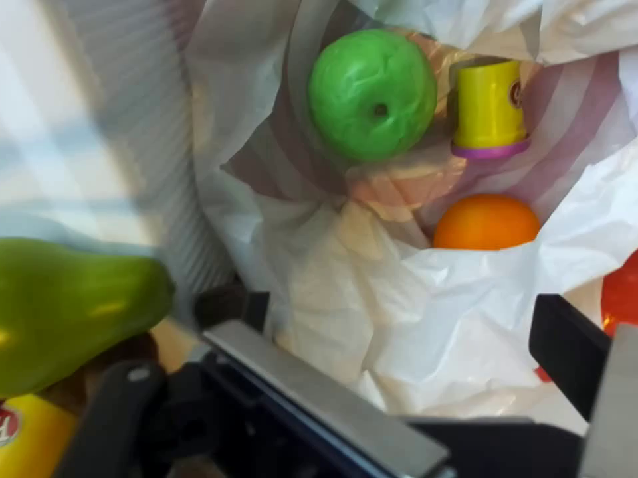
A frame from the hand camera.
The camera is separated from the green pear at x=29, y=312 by 7.2 in.
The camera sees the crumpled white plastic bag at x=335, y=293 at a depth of 11.8 in.
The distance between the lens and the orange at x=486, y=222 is 14.1 in.
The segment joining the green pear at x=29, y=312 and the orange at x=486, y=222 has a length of 11.6 in.
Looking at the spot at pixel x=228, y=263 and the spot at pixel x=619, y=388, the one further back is the spot at pixel x=228, y=263.
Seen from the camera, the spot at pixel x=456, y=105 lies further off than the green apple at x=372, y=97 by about 2.5 in.
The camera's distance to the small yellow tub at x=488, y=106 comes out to 12.3 in.
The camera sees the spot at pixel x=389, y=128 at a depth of 11.1 in.
